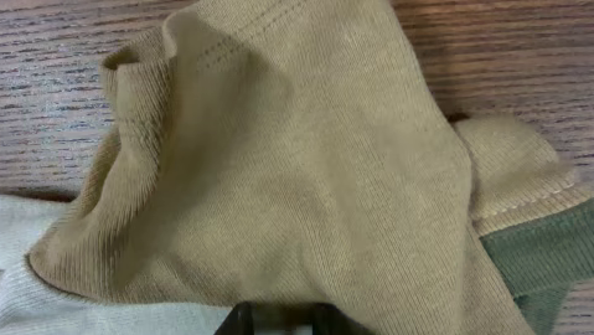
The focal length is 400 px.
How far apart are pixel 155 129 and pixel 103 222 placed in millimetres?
26

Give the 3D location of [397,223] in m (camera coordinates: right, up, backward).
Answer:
(0.023, -0.013, -0.094)

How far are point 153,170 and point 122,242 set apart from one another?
0.75 inches

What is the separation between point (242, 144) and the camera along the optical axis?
9.9cm

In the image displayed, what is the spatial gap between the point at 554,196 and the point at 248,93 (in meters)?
0.074

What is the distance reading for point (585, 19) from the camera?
8.7 centimetres

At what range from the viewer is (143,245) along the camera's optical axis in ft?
0.325

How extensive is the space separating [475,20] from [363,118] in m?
0.032

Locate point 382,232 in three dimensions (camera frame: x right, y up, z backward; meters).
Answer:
(0.020, -0.015, -0.095)

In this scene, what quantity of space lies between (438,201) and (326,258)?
2.9 centimetres

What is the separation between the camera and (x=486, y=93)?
9.1 centimetres

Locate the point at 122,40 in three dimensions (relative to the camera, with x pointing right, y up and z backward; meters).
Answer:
(-0.043, 0.031, -0.098)

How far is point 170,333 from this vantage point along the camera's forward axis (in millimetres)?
104

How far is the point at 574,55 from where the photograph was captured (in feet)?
0.290

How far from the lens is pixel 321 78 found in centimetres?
9.5

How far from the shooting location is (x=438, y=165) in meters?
0.092

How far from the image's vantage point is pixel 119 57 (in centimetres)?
9.8
